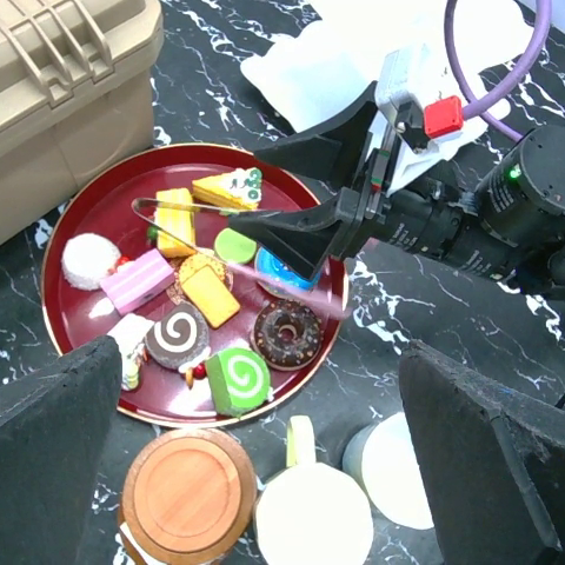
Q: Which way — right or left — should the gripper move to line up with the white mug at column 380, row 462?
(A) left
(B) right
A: (B)
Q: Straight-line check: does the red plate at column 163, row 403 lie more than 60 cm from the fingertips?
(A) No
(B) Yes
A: (A)
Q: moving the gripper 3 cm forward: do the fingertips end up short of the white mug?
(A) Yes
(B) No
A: (A)
